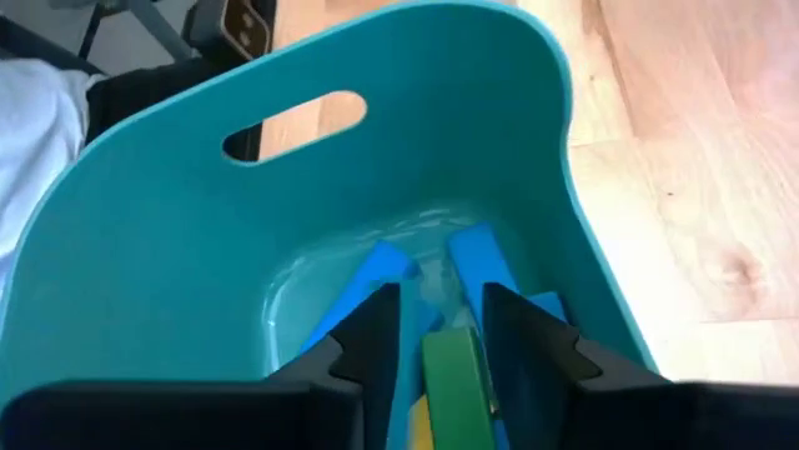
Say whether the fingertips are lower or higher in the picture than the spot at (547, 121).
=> lower
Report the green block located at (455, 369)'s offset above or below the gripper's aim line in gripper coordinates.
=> down 2.3 inches
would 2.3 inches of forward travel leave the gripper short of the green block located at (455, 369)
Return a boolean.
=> false
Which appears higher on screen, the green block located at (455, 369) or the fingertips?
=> the fingertips
